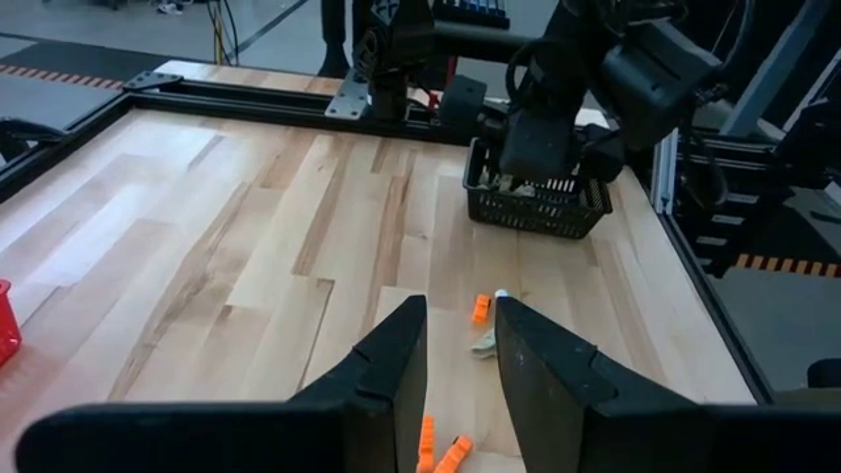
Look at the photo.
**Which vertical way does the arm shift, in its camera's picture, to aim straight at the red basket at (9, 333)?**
Down.

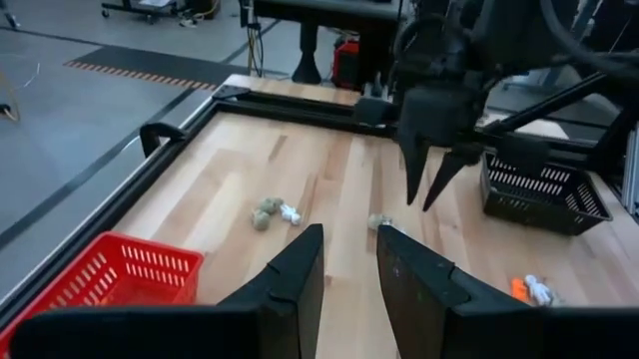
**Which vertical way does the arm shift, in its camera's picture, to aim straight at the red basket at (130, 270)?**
Down.

